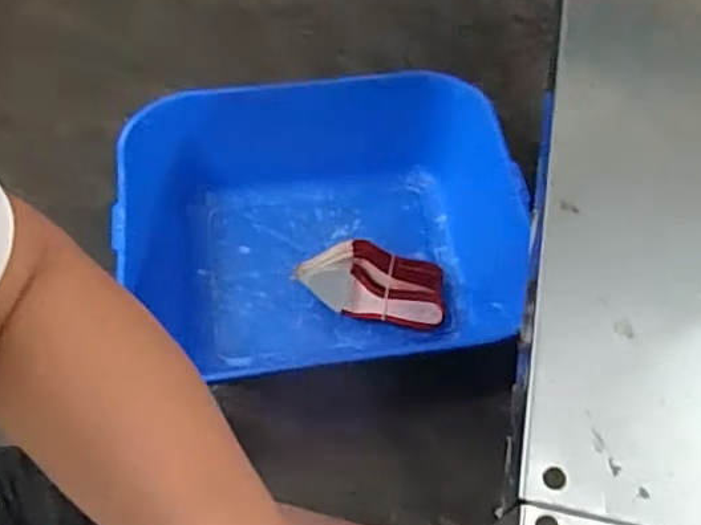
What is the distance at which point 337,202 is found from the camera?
132.3 centimetres

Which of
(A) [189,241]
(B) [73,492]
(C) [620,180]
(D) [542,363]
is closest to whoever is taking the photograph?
(B) [73,492]

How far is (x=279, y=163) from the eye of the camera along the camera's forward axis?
4.327ft

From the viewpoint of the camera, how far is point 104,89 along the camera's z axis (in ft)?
5.083

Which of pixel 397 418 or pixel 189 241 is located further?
pixel 189 241

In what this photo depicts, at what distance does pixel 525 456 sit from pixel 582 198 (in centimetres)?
15.9

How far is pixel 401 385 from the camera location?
1.117m

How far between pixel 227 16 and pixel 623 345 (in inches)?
56.19

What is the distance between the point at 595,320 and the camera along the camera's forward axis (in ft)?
1.249

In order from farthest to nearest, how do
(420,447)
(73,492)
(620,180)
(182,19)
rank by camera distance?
(182,19) > (420,447) > (620,180) > (73,492)

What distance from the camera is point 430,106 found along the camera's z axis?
4.116 feet

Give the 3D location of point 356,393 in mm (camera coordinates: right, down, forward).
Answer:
(10, 201, 1131)

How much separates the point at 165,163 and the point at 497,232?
55.6 cm

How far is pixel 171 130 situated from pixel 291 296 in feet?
1.125

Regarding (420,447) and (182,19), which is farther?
(182,19)

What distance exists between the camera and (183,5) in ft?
5.346

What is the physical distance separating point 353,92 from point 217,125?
238 millimetres

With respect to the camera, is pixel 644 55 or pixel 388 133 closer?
pixel 644 55

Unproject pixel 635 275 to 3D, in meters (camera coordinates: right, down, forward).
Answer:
(0.154, 0.007, 0.396)

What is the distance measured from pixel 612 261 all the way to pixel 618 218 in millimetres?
29

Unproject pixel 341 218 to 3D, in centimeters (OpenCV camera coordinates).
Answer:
(-1.4, -7.7, 131.6)

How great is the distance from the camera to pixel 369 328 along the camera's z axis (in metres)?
1.167

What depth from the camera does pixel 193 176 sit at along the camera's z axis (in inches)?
50.36
